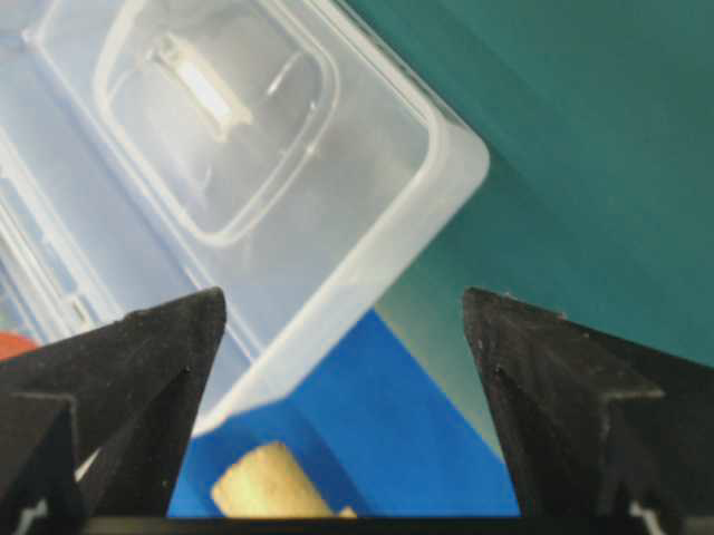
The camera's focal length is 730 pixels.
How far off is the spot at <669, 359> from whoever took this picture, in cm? Somewhere near 10.2 cm.
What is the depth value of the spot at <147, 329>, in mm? Estimated at 121 mm.
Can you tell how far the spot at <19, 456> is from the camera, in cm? 7.8 cm or so.
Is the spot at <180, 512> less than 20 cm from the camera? no
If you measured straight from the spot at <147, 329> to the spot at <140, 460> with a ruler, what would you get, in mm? Roughly 22 mm in a straight line.
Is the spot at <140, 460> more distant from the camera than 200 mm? no
